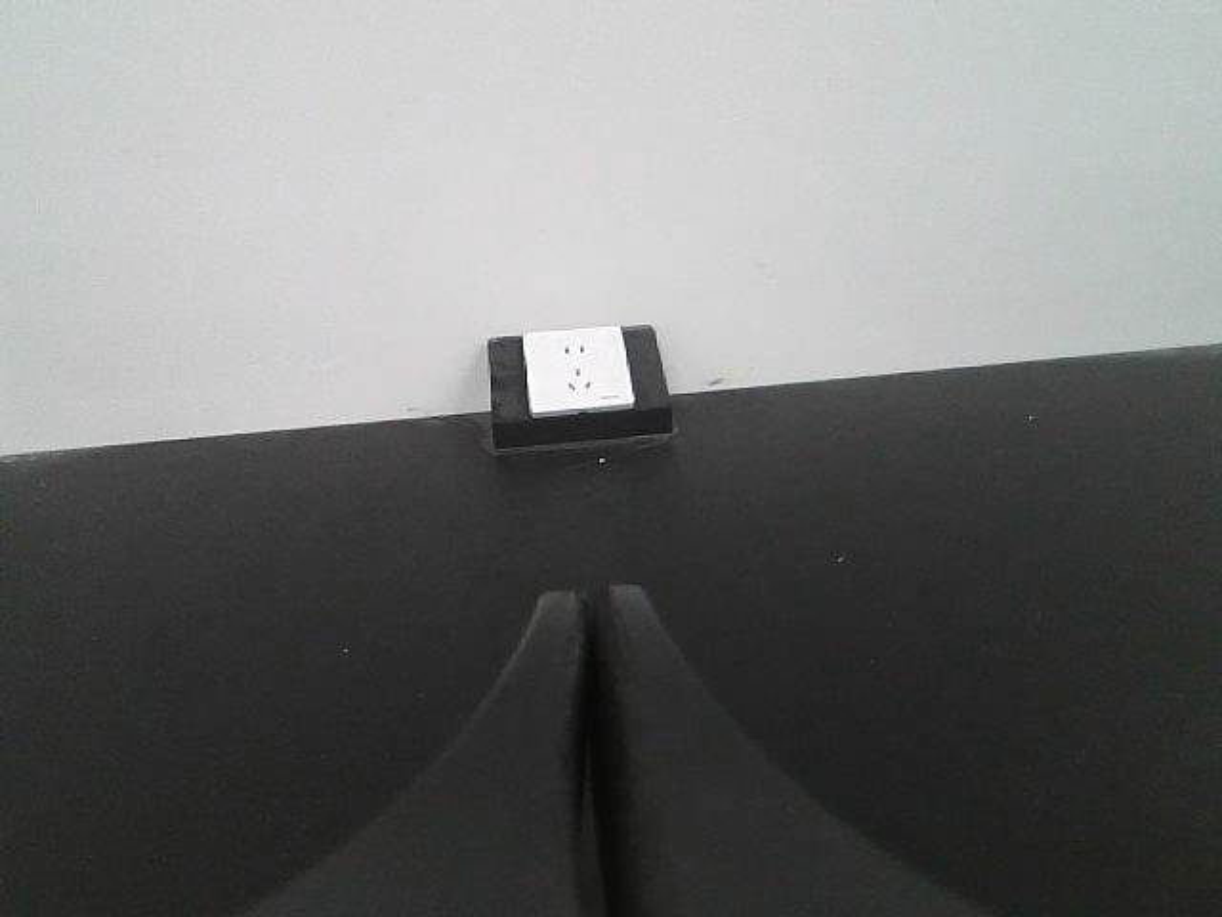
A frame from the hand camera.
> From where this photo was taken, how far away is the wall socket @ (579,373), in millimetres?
It's about 765 mm away.
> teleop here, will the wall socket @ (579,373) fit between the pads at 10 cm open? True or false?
True.
